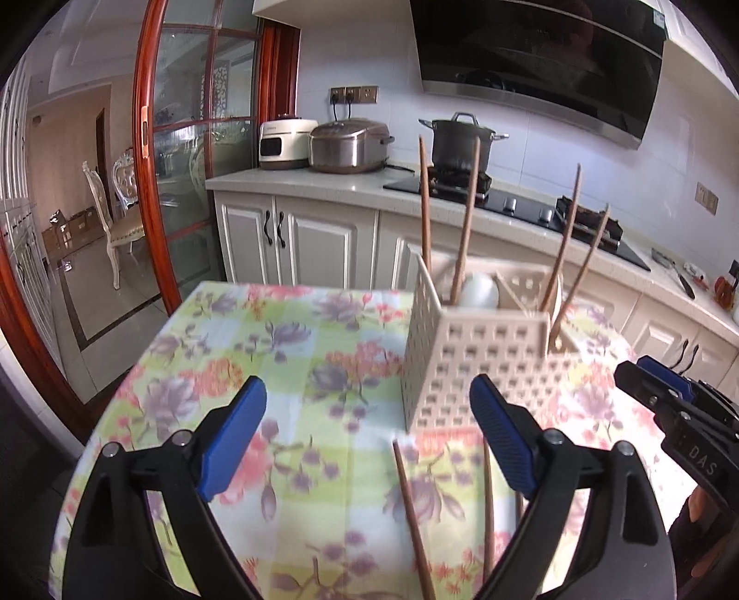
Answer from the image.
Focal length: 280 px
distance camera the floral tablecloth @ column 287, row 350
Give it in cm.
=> 33.7 cm
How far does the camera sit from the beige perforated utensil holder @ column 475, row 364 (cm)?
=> 19.2 cm
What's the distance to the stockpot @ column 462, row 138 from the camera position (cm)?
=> 70.7 cm
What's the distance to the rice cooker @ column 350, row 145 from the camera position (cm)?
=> 88.7 cm
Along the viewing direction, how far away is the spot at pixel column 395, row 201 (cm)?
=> 67.3 cm
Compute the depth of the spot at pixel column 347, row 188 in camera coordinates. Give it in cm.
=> 74.2 cm
